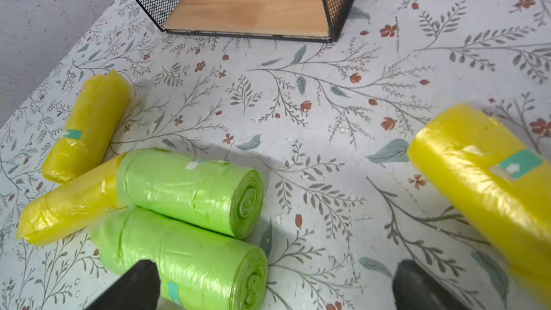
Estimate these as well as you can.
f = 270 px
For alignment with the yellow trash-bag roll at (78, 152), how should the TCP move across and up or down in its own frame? Left 230 mm, down 76 mm
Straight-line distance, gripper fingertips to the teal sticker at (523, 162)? 141 mm
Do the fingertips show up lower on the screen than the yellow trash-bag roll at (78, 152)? Yes
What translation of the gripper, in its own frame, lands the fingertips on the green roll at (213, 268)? Left 41 mm, down 66 mm, forward 52 mm
